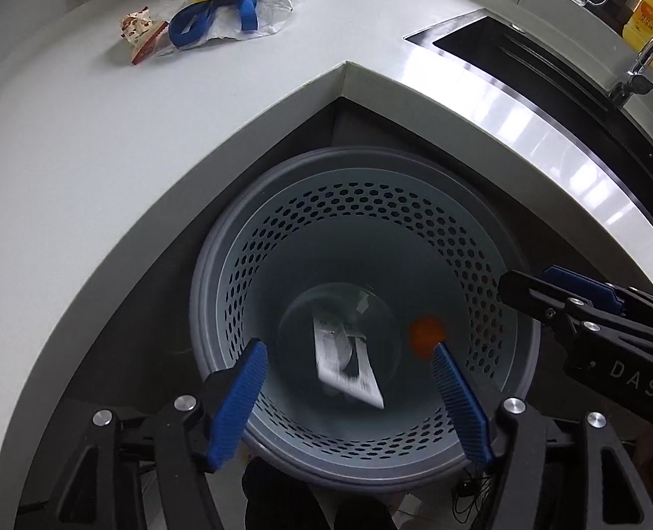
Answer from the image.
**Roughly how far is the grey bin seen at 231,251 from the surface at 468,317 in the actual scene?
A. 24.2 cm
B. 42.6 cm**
A. 24.2 cm

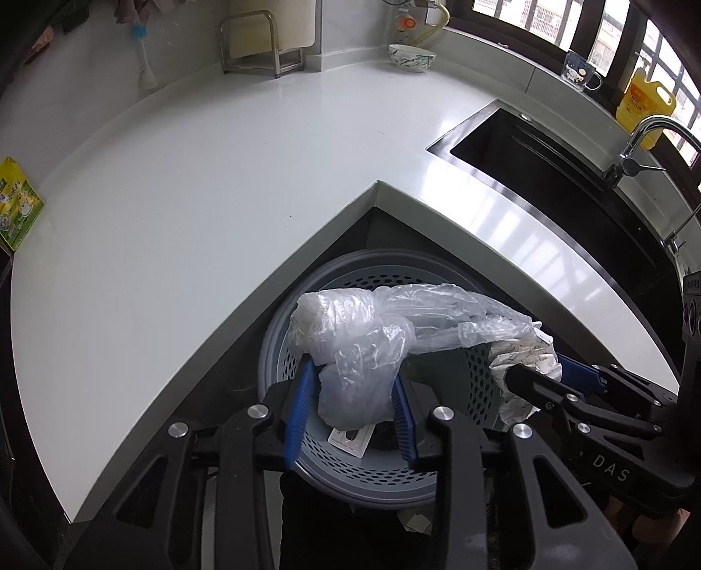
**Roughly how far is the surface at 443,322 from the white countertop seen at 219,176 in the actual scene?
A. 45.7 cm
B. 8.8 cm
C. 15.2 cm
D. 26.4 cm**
D. 26.4 cm

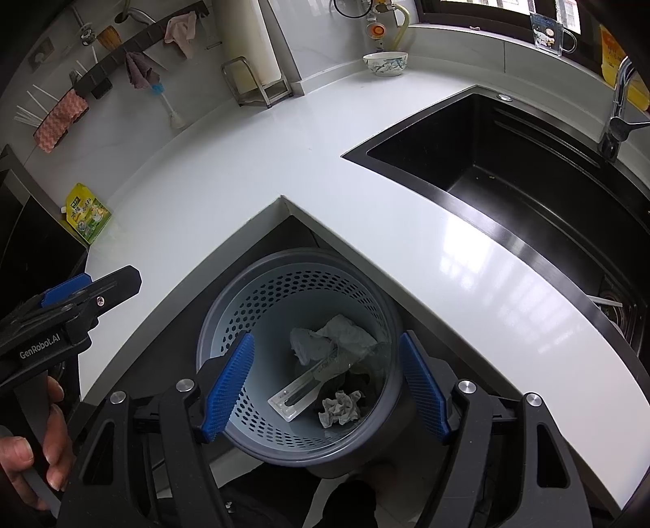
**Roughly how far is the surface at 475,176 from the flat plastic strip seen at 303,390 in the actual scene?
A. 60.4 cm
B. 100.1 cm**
A. 60.4 cm

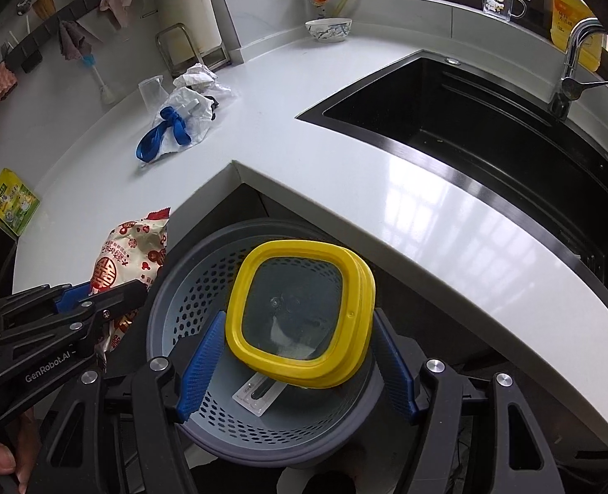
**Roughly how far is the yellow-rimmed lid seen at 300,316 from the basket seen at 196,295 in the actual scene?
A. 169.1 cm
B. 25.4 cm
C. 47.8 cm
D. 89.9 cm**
B. 25.4 cm

